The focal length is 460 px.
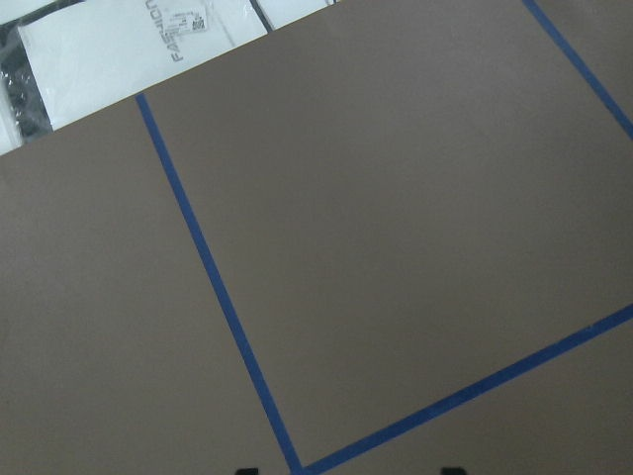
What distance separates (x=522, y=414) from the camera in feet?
1.18

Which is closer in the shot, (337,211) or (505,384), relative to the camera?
(505,384)

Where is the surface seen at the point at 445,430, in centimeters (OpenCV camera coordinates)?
(10.1, 15.0, 36.2)

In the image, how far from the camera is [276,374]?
385 millimetres

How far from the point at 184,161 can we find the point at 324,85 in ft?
0.52

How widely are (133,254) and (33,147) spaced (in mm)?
165

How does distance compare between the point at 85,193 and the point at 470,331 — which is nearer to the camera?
the point at 470,331

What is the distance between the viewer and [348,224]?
415 millimetres

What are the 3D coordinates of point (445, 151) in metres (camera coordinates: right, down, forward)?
(0.119, -0.082, 0.426)

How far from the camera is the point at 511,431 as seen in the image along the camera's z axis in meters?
0.36

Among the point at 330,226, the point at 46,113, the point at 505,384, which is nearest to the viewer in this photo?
the point at 505,384

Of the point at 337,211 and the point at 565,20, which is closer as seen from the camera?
the point at 337,211

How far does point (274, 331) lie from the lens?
395 millimetres

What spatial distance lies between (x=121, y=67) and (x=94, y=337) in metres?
0.34

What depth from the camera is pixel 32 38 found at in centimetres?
58.9

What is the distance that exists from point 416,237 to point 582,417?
189 mm

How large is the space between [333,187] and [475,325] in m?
0.17

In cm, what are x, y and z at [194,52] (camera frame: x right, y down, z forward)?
(-14.7, -22.5, 55.2)

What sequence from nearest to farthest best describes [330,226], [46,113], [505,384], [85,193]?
[505,384] → [330,226] → [85,193] → [46,113]

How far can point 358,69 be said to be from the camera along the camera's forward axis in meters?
0.46

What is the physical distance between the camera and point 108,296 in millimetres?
417

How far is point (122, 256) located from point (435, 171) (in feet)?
0.98

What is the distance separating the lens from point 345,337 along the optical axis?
0.39 metres
